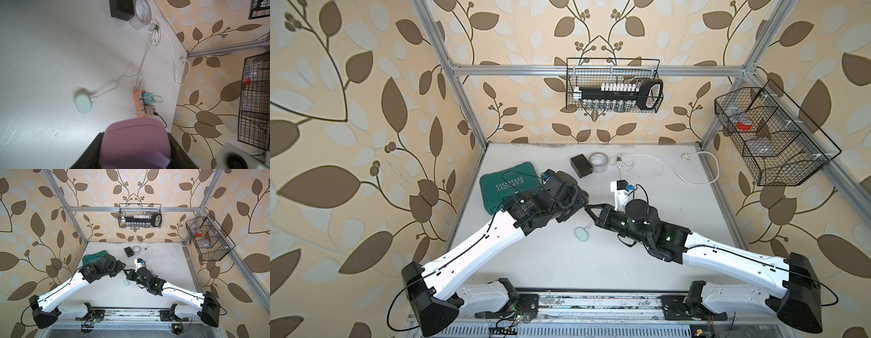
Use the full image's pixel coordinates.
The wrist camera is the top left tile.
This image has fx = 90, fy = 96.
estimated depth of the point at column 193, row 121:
64.2 cm
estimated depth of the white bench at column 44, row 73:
22.9 cm
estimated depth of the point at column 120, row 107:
37.4 cm
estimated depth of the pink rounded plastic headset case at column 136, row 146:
6.8 cm
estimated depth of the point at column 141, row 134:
7.2 cm
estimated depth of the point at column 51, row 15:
23.3 cm
